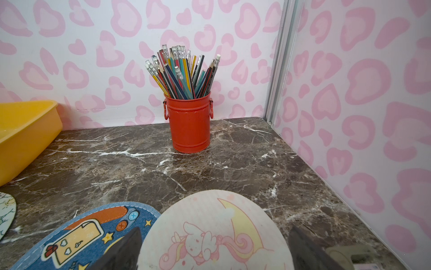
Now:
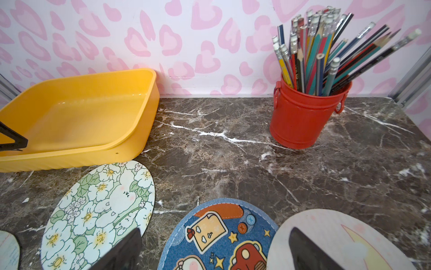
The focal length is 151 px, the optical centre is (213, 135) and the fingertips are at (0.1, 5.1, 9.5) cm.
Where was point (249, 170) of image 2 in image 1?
[145, 175]
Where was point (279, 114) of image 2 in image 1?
[170, 123]
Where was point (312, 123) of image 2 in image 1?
[192, 125]
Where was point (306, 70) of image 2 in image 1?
[172, 81]
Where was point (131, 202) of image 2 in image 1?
out of view
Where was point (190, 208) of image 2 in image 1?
[61, 224]
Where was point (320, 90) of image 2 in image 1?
[184, 94]
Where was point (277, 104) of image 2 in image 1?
[168, 115]
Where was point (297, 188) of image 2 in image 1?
[186, 181]
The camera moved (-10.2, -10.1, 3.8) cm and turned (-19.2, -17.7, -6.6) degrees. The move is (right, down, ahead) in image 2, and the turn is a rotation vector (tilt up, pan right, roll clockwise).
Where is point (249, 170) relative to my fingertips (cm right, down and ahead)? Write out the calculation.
Match in image 1: (145, 175)
Lens distortion: small
Without the rotation = (145, 175) rotated by (19.2, 17.7, 6.6) degrees = (196, 117)
Parallax in x = 196 − 249 = -53 px
Pixels from centre = 196 − 213 = -17 px
Depth = (focal length × move right − pixels from centre × move ahead) / parallax = (151 × (-10.2) − (-17) × 3.8) / (-53) = (-1540.2 − (-64.6)) / (-53) = -1475.6 / (-53) = 27.8 cm
Right of the camera ≈ 6.7 cm
Down from the camera ≈ 6.0 cm
Offset = (right, down, depth) − fingertips = (6.7, 6.0, 27.8) − (0.1, 5.1, 9.5) = (6.6, 0.9, 18.3) cm
Would the fingertips close on that exact spot? no
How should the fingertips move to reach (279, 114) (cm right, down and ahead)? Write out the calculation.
Match in image 1: (170, 123)
Lens distortion: small
Without the rotation = (170, 123) rotated by (19.2, 17.7, 6.6) degrees = (221, 67)
Parallax in x = 221 − 279 = -58 px
Pixels from centre = 221 − 213 = 8 px
Depth = (focal length × move right − pixels from centre × move ahead) / parallax = (151 × (-10.2) − 8 × 3.8) / (-58) = (-1540.2 − 30.4) / (-58) = -1570.6 / (-58) = 27.1 cm
Right of the camera ≈ 11.9 cm
Down from the camera ≈ -3.5 cm
Offset = (right, down, depth) − fingertips = (11.9, -3.5, 27.1) − (0.1, 5.1, 9.5) = (11.8, -8.6, 17.6) cm
Would the fingertips close on that exact spot? no
